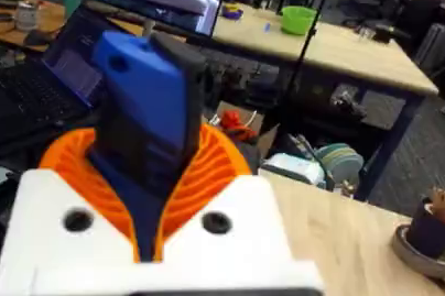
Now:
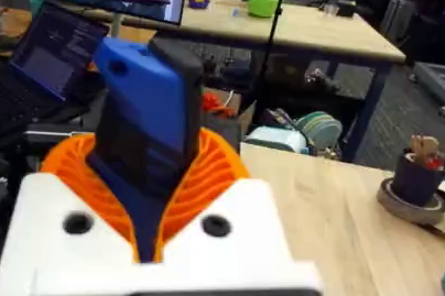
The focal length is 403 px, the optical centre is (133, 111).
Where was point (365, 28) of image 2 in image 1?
[399, 55]
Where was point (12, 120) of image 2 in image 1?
[38, 121]
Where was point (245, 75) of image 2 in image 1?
[270, 90]
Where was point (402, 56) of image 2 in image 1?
[434, 89]
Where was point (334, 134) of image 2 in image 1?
[354, 169]
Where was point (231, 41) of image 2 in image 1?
[260, 56]
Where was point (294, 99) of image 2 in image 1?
[318, 121]
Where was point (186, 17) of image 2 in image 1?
[218, 27]
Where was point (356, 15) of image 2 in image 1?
[392, 42]
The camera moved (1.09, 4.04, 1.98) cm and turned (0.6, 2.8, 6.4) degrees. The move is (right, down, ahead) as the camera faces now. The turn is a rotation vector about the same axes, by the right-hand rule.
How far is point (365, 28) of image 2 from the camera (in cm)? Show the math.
Match in image 1: (399, 55)
Lens distortion: small
Without the rotation = (399, 55) rotated by (-0.6, -2.8, -6.4) degrees = (364, 34)
Shift in y = 34 − 28 = 6 px, too small to triangulate
Depth by eye ≈ 288.3 cm
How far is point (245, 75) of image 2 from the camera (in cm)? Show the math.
Match in image 1: (270, 90)
Lens distortion: small
Without the rotation = (270, 90) rotated by (-0.6, -2.8, -6.4) degrees = (245, 81)
Shift in y = 81 − 75 = 6 px, too small to triangulate
Depth by eye ≈ 337.1 cm
